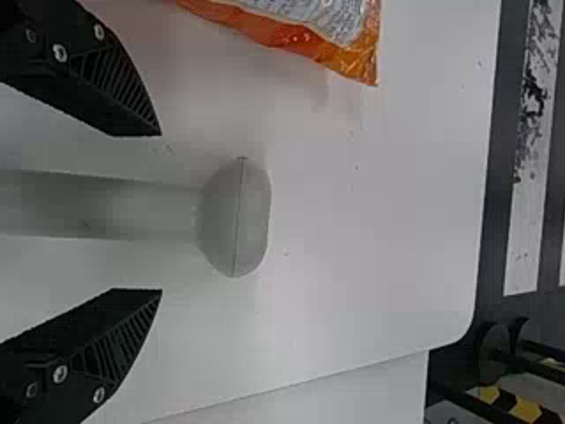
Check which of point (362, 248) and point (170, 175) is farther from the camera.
point (362, 248)

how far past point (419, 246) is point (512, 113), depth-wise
roughly 1.580 m

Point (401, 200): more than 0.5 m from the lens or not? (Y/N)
N

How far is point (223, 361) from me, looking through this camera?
roughly 0.273 m

